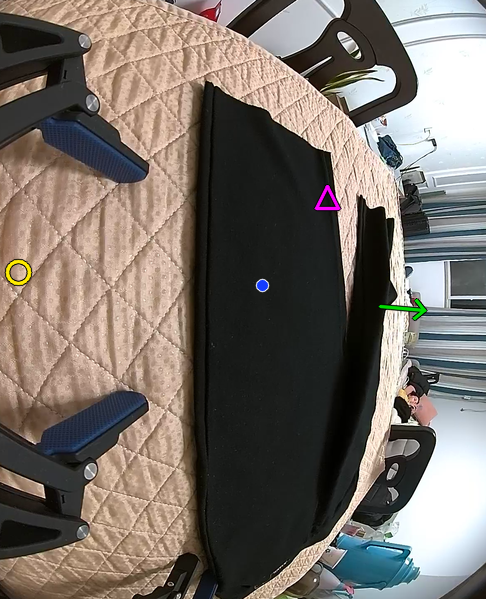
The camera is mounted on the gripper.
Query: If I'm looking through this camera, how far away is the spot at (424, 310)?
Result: roughly 129.4 inches
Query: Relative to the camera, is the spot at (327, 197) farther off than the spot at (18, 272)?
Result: yes
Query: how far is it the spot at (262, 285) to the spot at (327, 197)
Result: roughly 5.0 inches
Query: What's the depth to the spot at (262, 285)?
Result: roughly 6.2 inches
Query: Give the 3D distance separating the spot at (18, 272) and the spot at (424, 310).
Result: roughly 172.6 inches
